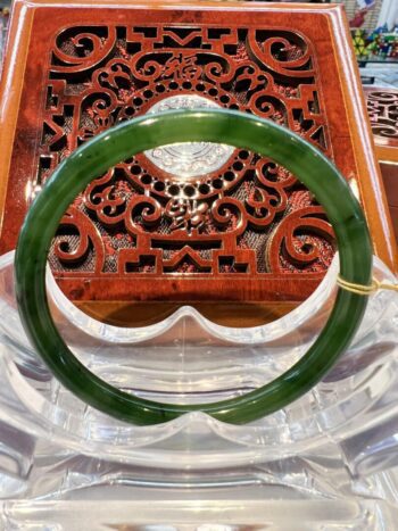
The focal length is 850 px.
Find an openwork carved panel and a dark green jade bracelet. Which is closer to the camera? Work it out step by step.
Openwork carved panel: pixel (181, 177), depth ≈ 24.8 cm
Dark green jade bracelet: pixel (168, 134), depth ≈ 16.7 cm
Depths: 16.7 < 24.8
Closer: dark green jade bracelet
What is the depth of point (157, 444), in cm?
16.9
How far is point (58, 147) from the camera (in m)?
0.249
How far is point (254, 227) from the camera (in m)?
0.242
